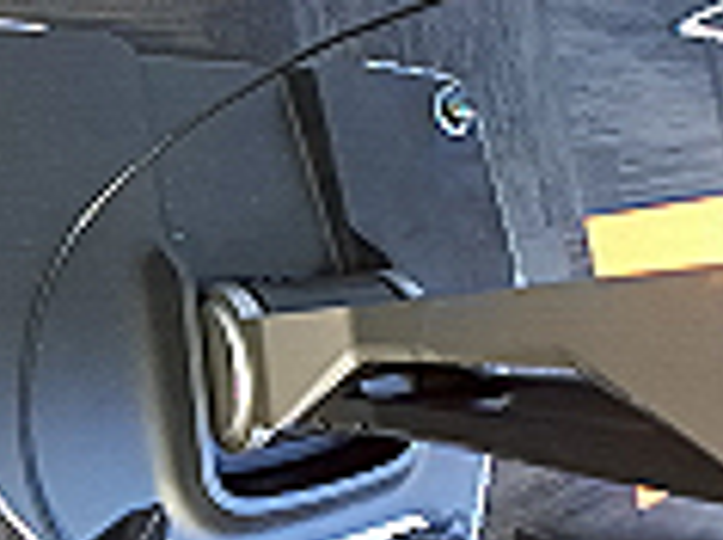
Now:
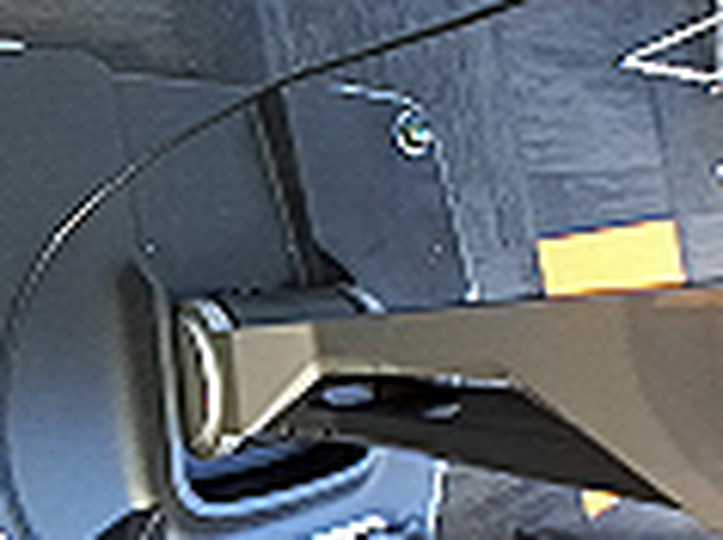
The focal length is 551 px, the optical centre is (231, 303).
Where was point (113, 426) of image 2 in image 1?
[138, 417]
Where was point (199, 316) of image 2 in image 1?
[229, 303]
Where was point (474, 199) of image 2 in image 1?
[517, 174]
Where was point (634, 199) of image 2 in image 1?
[689, 174]
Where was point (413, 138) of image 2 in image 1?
[453, 115]
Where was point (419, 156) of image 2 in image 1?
[460, 134]
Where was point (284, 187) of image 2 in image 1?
[316, 168]
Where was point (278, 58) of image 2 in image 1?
[309, 31]
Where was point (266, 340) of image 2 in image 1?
[299, 328]
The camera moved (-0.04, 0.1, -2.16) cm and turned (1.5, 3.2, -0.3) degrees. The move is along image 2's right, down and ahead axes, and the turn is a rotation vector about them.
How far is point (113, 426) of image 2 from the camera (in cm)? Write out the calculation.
In image 1: (138, 417)
Lens distortion: small
With the camera's turn undone = (138, 417) rotated by (-1.5, -3.2, 0.3) degrees = (105, 433)
Shift in x = 105 − 113 = -8 px, too small to triangulate
Depth by eye ≈ 47.7 cm
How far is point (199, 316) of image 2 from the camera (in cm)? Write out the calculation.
In image 1: (229, 303)
Lens distortion: small
With the camera's turn undone = (229, 303) rotated by (-1.5, -3.2, 0.3) degrees = (198, 317)
Shift in x = 198 − 199 = -1 px, too small to triangulate
Depth by eye ≈ 42.9 cm
